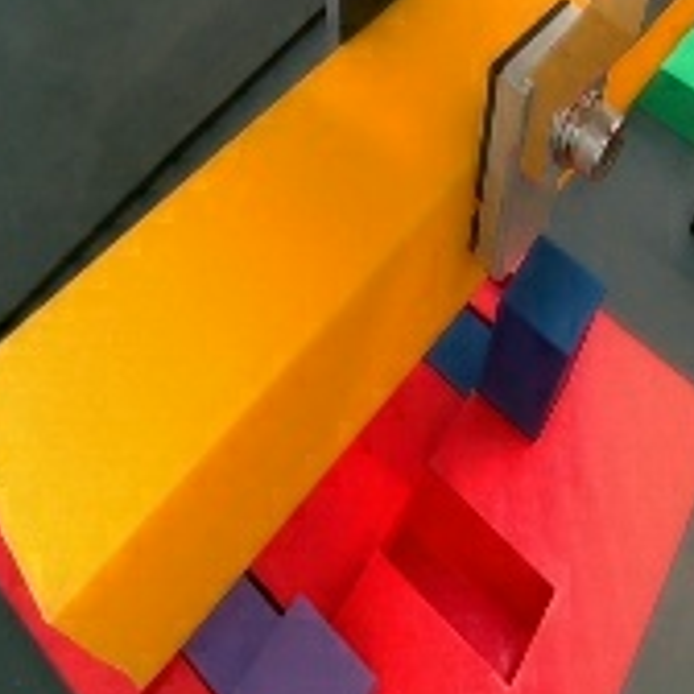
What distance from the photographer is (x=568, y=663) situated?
23.9 centimetres

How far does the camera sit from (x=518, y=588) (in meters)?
0.272

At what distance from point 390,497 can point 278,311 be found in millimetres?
180

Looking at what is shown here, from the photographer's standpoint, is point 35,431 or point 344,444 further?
point 344,444

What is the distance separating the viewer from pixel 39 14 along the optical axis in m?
0.357

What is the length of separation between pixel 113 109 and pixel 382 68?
0.972ft

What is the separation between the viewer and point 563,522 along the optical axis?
25.9 centimetres

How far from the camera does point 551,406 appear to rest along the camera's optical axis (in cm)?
25.9

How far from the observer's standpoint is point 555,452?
27.0 cm

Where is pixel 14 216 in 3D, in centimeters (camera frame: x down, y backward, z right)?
(-5.3, -35.9, -18.0)

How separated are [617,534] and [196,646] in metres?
0.168

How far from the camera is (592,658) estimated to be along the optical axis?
239 mm

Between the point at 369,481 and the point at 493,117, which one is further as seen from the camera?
the point at 369,481

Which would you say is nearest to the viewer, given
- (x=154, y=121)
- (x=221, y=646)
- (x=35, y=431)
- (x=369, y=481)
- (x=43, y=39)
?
(x=35, y=431)

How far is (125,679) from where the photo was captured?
9.49 inches

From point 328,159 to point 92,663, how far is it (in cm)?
18.9

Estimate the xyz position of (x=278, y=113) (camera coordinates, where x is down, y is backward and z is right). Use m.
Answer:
(-0.034, -0.124, -0.013)

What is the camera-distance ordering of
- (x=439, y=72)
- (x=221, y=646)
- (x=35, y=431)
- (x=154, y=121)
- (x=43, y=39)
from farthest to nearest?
(x=154, y=121) → (x=43, y=39) → (x=221, y=646) → (x=439, y=72) → (x=35, y=431)

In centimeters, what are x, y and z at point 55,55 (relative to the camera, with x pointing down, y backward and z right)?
(-12.2, -36.3, -16.2)

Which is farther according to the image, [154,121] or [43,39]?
[154,121]

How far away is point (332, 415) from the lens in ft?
0.411

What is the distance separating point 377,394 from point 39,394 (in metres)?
0.065

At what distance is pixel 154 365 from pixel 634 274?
33.6 cm
